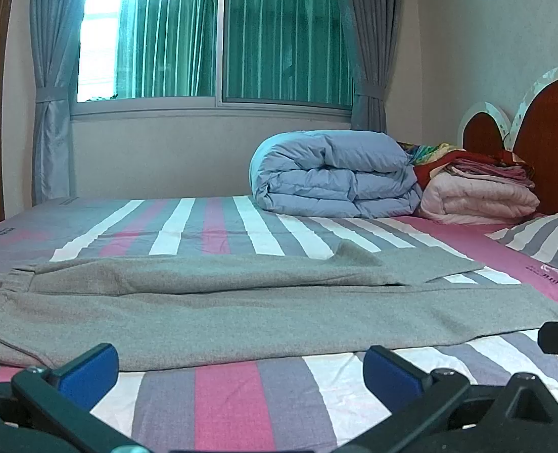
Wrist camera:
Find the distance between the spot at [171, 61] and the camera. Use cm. 178.2 centimetres.
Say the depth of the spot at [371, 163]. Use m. 1.095 metres.
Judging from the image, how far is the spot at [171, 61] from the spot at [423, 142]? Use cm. 147.9 centimetres.
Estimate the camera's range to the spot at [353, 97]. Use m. 1.977 metres.
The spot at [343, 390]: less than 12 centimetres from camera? Nope.
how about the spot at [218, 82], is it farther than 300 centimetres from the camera Nope.
